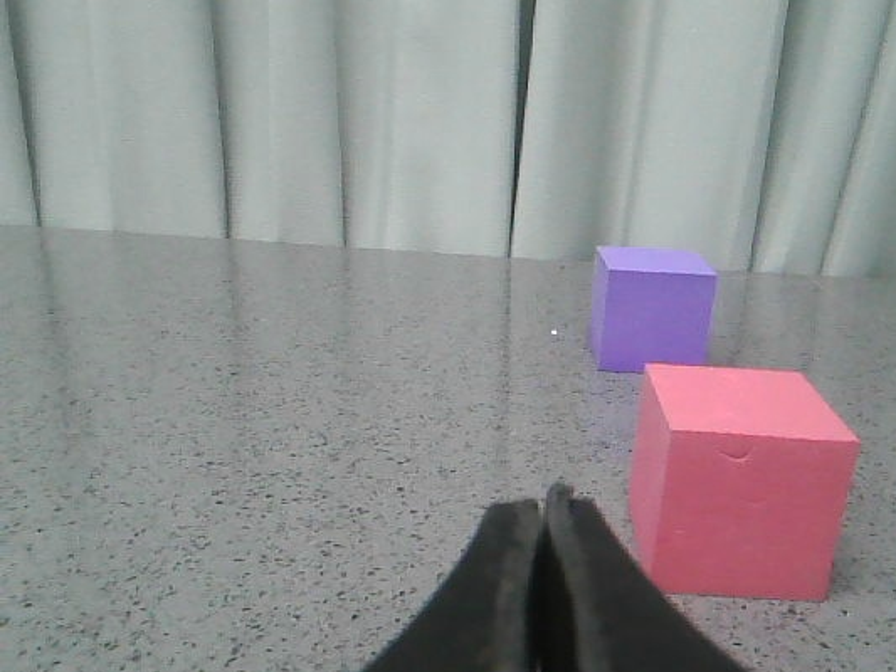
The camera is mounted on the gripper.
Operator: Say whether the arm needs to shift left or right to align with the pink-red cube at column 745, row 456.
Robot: I'm going with right.
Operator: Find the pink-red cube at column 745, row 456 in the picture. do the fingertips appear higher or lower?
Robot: In the picture, the fingertips appear lower than the pink-red cube at column 745, row 456.
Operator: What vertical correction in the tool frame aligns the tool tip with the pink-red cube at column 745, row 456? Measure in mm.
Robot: Move 46 mm down.
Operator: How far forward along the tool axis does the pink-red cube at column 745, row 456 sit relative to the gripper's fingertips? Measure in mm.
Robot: 138 mm ahead.
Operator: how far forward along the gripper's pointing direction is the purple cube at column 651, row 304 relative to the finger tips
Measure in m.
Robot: Looks like 0.345 m.
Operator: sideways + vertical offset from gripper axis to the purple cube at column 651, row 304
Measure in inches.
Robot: Move the gripper 2.7 in right and 2.2 in down.
